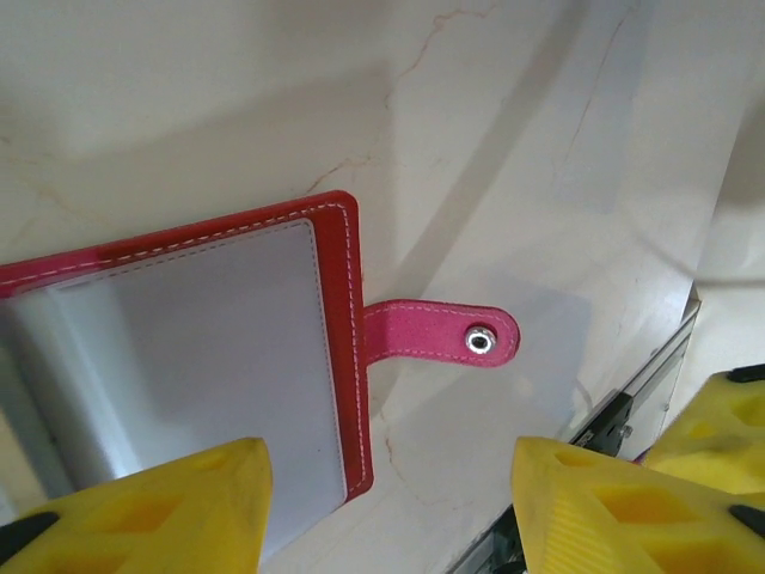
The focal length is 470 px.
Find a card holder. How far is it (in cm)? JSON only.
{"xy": [165, 346], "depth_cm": 10.0}
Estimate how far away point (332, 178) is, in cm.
12.3
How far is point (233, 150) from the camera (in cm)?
10.2
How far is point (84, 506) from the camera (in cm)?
6.6
